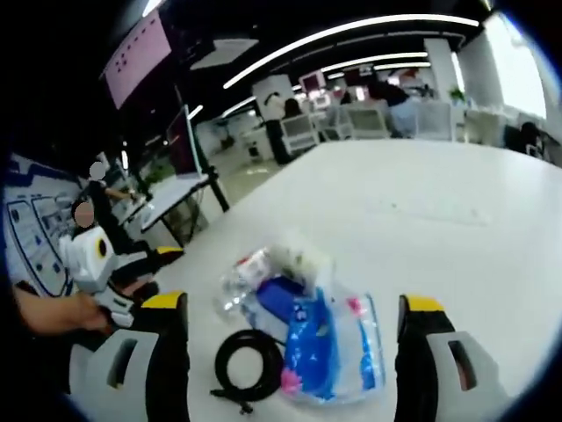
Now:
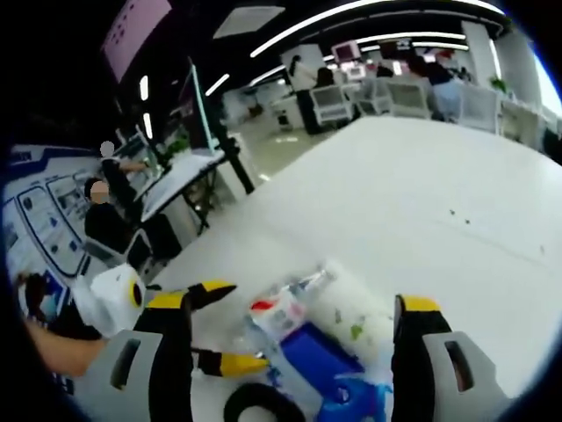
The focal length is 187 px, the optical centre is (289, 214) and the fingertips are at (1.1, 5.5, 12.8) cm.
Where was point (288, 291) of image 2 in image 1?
[260, 251]
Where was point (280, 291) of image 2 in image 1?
[254, 252]
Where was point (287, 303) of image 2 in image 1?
[258, 257]
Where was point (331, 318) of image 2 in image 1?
[293, 261]
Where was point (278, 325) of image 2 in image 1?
[252, 274]
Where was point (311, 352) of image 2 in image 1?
[278, 296]
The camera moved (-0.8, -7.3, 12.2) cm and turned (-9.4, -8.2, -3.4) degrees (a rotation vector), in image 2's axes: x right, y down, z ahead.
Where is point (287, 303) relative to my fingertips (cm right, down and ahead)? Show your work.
In image 1: (258, 257)
Lens distortion: too large to triangulate
Depth by eye ≈ 17.3 cm
Right of the camera ≈ -0.2 cm
Down from the camera ≈ 9.0 cm
From the fingertips = (right, down, depth) - fingertips = (-0.2, 9.0, 17.3) - (1.1, 5.5, 12.8) = (-1.3, 3.5, 4.5) cm
Between the fingers? no
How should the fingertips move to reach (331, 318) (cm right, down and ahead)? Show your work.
In image 1: (293, 261)
Lens distortion: too large to triangulate
Depth by eye ≈ 13.8 cm
Right of the camera ≈ 3.6 cm
Down from the camera ≈ 8.8 cm
From the fingertips = (right, down, depth) - fingertips = (3.6, 8.8, 13.8) - (1.1, 5.5, 12.8) = (2.5, 3.3, 1.0) cm
Between the fingers? no
